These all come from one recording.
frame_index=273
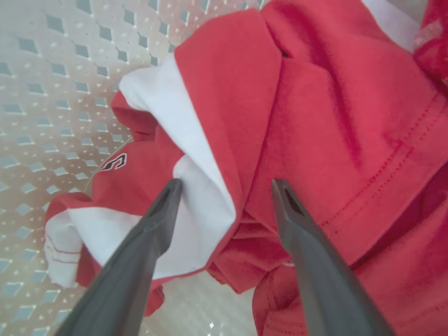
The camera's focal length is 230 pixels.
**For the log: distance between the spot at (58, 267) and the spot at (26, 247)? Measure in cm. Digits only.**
1.9

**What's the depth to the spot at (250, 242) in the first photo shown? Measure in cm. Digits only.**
11.1

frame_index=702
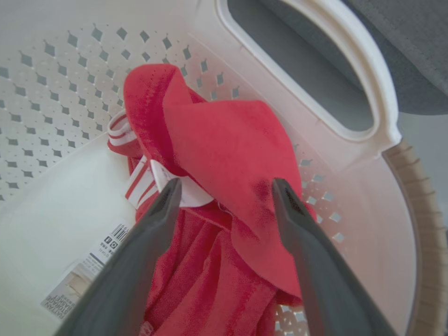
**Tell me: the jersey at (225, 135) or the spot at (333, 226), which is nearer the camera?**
jersey at (225, 135)

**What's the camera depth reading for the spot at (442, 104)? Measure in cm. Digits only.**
19.7

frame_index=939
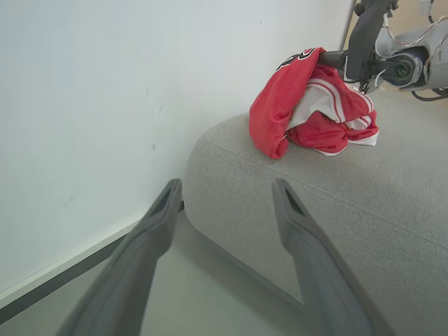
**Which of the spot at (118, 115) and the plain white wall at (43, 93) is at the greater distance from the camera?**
spot at (118, 115)

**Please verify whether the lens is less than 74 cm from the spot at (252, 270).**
Yes.

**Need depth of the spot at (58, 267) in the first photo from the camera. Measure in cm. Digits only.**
11.7

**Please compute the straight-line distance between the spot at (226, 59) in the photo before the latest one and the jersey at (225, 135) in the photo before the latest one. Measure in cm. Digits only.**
4.6

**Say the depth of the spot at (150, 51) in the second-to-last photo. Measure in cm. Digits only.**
13.4

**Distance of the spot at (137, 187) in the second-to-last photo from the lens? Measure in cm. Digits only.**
19.0

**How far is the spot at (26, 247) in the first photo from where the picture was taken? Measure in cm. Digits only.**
11.2

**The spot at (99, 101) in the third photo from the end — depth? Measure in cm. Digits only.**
12.8

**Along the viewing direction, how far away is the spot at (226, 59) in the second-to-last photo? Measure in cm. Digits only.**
12.3

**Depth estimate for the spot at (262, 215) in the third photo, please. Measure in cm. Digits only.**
38.3

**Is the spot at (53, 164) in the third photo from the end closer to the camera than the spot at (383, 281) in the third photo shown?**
Yes.

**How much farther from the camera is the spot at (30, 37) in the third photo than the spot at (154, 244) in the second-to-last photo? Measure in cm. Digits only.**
22.4

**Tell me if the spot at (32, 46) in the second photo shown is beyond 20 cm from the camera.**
No.

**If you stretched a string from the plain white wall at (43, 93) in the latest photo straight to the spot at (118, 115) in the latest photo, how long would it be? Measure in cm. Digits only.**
12.8

